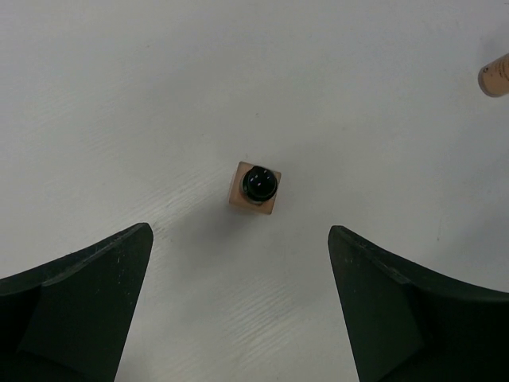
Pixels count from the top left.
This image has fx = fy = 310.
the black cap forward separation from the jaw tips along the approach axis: 41mm
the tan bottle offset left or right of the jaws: right: 240mm
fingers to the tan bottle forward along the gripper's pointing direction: 198mm
